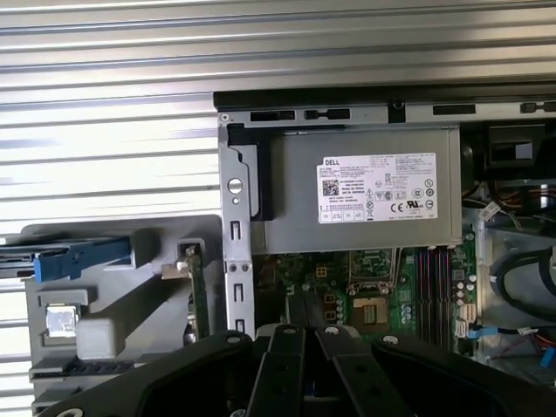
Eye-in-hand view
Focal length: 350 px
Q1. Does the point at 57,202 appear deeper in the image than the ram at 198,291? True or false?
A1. true

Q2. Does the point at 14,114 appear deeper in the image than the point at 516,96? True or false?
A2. true

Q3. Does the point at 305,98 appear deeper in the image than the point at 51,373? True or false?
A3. false

